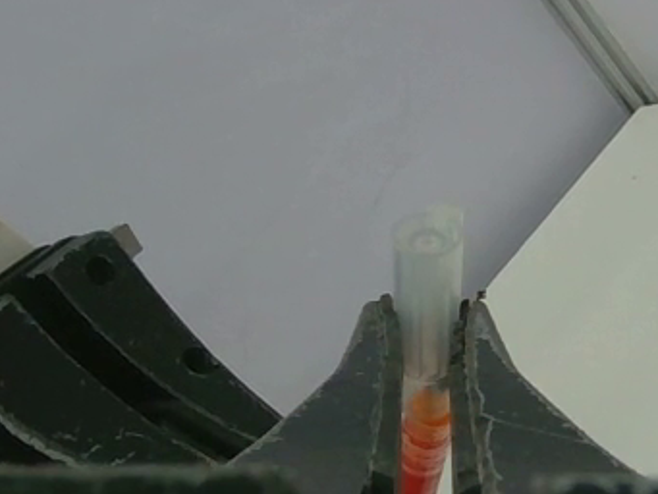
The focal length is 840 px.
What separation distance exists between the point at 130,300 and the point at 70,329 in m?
0.015

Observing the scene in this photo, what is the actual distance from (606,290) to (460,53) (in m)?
0.324

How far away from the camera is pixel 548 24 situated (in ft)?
2.997

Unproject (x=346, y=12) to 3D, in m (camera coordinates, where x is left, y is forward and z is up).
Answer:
(-0.019, 0.837, 0.236)

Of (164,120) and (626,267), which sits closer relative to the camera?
(626,267)

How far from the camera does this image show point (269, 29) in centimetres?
81.4

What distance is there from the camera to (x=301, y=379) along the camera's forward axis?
0.844 metres

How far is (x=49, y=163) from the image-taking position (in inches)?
29.93

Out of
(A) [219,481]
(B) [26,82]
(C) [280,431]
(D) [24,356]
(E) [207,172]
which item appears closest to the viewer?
(A) [219,481]

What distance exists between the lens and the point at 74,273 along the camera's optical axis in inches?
8.10

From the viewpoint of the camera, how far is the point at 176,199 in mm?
796

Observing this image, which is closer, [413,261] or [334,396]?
[334,396]

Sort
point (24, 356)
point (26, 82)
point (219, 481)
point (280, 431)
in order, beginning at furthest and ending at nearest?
point (26, 82)
point (24, 356)
point (280, 431)
point (219, 481)

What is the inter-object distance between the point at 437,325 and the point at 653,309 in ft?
1.812

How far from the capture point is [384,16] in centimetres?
85.0

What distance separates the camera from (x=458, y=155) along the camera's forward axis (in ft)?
2.908

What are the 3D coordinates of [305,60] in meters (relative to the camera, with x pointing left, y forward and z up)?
(0.020, 0.827, 0.184)

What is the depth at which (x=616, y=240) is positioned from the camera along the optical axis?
2.442 ft

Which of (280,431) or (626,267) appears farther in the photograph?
(626,267)

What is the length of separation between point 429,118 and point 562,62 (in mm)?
183

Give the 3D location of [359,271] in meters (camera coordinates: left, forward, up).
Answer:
(-0.034, 0.858, -0.024)

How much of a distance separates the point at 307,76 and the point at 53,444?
0.679 meters

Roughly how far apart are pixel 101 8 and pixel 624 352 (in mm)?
537
